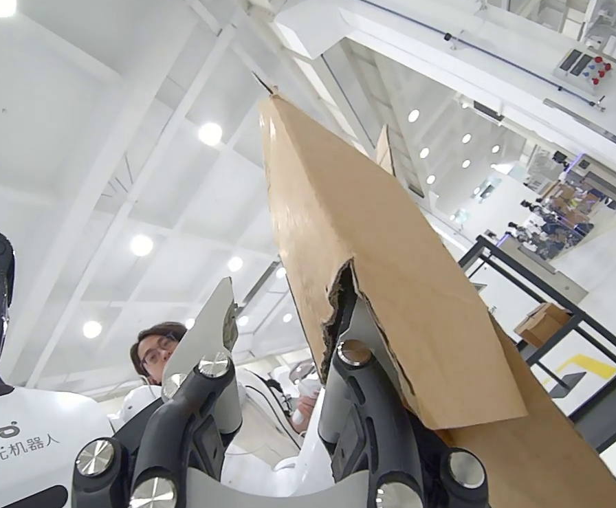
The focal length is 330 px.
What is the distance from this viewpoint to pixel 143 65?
2.771 m

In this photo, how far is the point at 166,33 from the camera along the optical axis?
9.071 feet

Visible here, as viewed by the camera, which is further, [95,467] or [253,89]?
[253,89]

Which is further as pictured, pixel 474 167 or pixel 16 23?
pixel 474 167

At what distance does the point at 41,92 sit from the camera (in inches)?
94.53

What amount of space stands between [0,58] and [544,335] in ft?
11.513

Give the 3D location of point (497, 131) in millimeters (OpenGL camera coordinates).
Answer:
(3242, 2114, -5913)

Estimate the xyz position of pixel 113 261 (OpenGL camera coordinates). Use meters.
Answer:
(-2.310, -0.102, -3.715)

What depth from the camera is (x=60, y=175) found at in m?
2.860

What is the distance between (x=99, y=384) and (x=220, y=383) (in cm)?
589.6

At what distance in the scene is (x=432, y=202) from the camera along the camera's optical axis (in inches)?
244.68

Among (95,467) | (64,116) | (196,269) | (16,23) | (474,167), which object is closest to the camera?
(95,467)

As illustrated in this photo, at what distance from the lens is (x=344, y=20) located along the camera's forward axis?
11.163 feet

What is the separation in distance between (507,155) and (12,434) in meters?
7.073

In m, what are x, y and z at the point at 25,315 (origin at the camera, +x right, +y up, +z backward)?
(-2.889, -0.625, -3.087)

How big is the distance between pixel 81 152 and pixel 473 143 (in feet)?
19.432

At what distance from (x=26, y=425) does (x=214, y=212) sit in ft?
14.133

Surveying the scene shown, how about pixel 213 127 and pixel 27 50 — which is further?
pixel 213 127

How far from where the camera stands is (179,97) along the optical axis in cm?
317.3

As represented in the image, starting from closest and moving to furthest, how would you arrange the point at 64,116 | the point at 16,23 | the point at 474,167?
the point at 16,23 < the point at 64,116 < the point at 474,167

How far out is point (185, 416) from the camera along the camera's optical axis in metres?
0.074

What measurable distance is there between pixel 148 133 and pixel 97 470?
3678mm

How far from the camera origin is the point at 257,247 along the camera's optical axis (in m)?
5.541
